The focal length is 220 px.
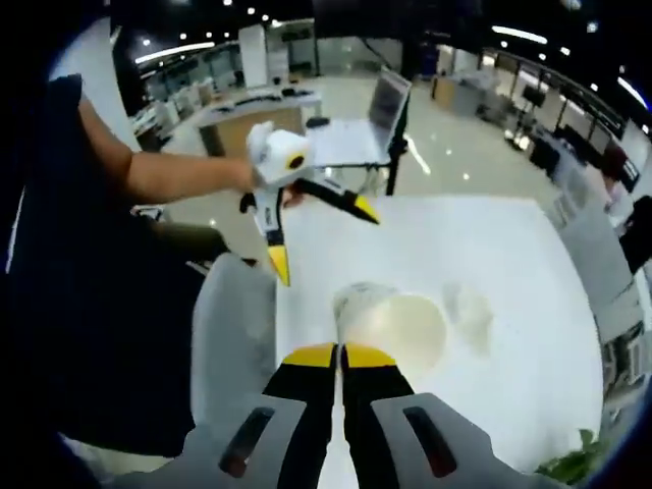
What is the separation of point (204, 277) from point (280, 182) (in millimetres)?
277

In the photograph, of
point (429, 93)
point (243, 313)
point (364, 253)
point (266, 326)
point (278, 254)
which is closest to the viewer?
point (278, 254)

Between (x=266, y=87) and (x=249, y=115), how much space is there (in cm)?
554.1

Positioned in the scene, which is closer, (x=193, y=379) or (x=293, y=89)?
(x=193, y=379)

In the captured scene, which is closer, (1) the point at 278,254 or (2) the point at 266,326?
(1) the point at 278,254

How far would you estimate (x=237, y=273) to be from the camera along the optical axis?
0.423m

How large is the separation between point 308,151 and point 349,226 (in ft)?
1.289

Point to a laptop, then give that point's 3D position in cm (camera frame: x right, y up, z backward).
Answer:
(388,101), at (15.4, 43.0, -51.5)

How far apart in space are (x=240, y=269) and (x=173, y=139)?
5786mm

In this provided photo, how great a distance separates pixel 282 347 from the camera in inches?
16.76

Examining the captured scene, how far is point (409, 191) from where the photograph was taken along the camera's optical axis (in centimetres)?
212.3

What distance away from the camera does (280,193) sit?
27.7 centimetres

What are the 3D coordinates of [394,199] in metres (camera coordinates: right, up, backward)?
(0.198, 0.164, -0.699)

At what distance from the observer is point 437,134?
2977mm

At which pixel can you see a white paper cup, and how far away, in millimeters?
[397,325], 106 millimeters

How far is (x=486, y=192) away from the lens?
214.0 centimetres

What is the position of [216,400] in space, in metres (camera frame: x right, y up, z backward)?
(-0.212, -0.272, -0.266)

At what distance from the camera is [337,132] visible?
0.705m

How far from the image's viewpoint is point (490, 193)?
2136 millimetres
